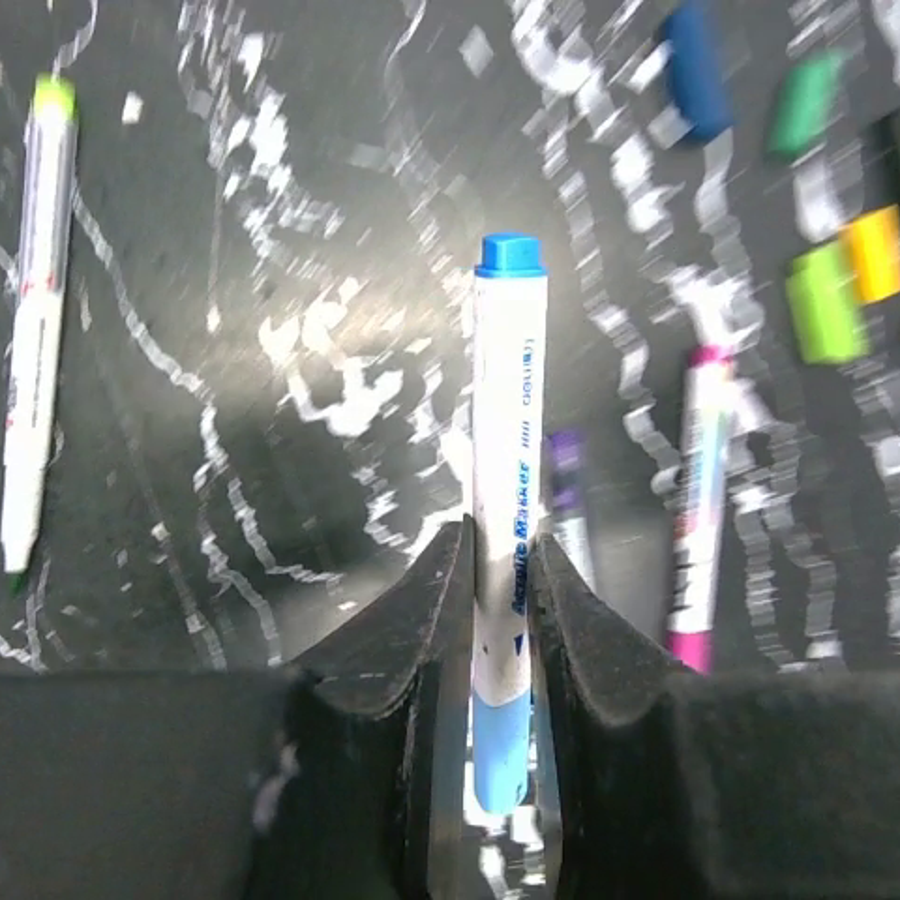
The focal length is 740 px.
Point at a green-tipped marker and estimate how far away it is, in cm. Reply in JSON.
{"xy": [36, 319], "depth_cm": 19.1}
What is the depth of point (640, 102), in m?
0.24
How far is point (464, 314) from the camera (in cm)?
23.2
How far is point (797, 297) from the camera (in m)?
0.27
